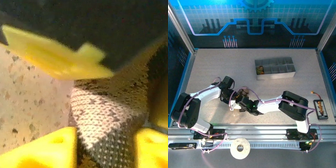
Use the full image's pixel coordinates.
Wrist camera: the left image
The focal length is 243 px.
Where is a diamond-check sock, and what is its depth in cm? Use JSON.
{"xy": [102, 128], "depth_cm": 8.5}
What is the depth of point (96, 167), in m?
0.081
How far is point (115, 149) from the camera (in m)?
0.082
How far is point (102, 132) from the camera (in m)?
0.084
